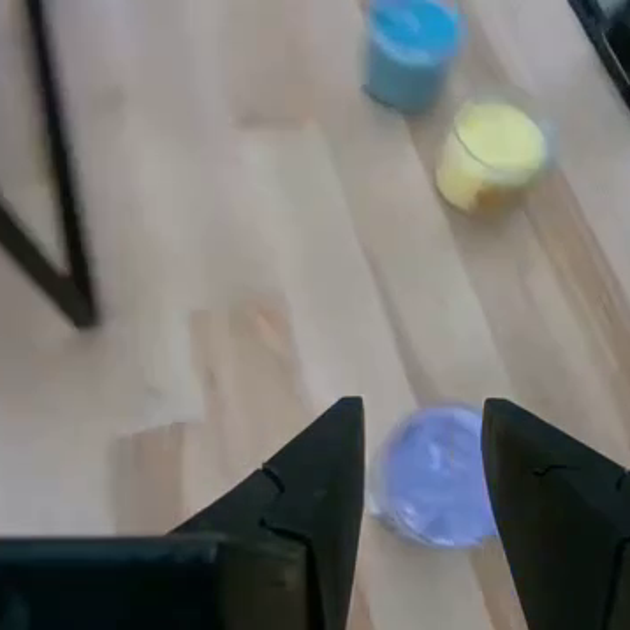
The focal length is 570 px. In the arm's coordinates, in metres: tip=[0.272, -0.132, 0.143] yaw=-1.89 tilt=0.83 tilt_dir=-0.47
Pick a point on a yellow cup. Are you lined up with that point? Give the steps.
Yellow cup: at (497, 148)
Spot straight below the gripper: (343, 521)
Error right in the image ≈ 0.063 m
Error up in the image ≈ 0.164 m
Image right, in the arm's axes = (cos(yaw), sin(yaw)) = (cos(-1.89), sin(-1.89)) = (-0.314, -0.949)
Image up, in the arm's axes = (-sin(yaw), cos(yaw)) = (0.949, -0.314)
Move = error right × image right + error up × image up = 0.063 × (-0.314, -0.949) + 0.164 × (0.949, -0.314) = (0.136, -0.111) m
New position = tip + move = (0.272, -0.132) + (0.136, -0.111) = (0.408, -0.243) m
Length of the move = √(0.136² + (-0.111)²) = 0.176 m
Lined up (within 0.02 m)? 0.176 ≥ 0.02, so no
